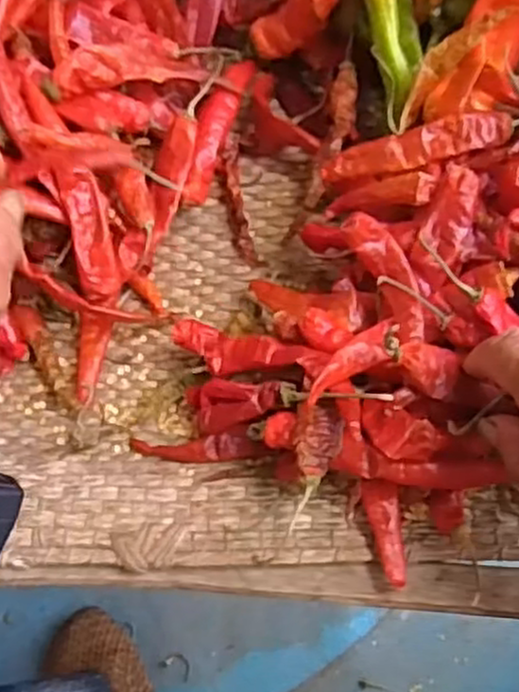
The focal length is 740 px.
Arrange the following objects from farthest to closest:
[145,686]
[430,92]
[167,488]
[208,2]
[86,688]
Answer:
1. [145,686]
2. [86,688]
3. [208,2]
4. [430,92]
5. [167,488]

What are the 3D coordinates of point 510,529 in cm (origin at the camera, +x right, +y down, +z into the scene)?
(11.6, 8.4, 32.4)

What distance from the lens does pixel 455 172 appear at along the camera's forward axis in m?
0.351

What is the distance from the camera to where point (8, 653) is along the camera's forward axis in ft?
2.356

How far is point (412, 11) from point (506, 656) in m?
0.562

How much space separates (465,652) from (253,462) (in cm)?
44.6

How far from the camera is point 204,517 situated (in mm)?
339

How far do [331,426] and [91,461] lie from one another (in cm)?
12.3

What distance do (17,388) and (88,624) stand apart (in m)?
0.373

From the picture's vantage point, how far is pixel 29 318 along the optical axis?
1.332 ft

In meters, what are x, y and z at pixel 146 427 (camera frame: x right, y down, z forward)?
(-0.056, 0.043, 0.381)

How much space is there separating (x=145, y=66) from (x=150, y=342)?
0.448 feet

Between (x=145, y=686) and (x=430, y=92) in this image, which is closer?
(x=430, y=92)

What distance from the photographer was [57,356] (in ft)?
1.300

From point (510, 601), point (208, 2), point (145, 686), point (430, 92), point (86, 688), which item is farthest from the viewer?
point (145, 686)

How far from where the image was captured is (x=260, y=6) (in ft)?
1.485

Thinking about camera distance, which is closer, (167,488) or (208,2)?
(167,488)

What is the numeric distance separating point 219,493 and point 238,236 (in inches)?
5.78

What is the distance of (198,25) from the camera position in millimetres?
444

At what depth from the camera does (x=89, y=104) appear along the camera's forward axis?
40.3 centimetres

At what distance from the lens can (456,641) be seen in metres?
0.676

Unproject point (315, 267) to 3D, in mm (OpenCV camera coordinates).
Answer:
(31, -40, 410)

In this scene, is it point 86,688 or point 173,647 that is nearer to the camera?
point 86,688
